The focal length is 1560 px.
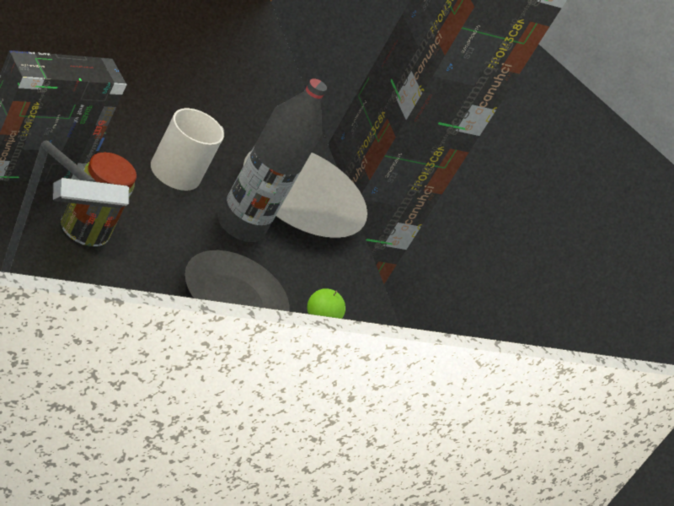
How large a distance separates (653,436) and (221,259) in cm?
81.5

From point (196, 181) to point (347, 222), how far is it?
0.296m

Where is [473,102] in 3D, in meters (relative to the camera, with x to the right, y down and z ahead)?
(0.333, -0.366, 3.786)

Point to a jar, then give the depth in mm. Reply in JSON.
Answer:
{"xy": [97, 218], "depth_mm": 2403}

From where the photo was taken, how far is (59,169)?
98.74 inches

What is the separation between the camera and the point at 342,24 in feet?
17.360

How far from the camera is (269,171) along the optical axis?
8.357ft

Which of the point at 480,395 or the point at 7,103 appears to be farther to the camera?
the point at 7,103

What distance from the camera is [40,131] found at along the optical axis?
2.427m

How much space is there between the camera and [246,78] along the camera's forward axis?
9.907ft

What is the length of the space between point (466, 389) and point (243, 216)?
828 mm

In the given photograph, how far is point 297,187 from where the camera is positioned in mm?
2818

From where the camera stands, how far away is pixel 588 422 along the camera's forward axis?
1.992m

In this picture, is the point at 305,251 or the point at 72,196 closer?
the point at 72,196

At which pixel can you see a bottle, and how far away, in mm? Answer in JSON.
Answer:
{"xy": [274, 164], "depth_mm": 2538}

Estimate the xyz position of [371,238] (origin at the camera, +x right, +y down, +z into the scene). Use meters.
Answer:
(0.091, -0.038, 4.031)

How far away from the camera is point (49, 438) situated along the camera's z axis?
1.728 m

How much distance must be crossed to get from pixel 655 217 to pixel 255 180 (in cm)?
297.7

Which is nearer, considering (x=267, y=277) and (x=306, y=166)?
(x=267, y=277)
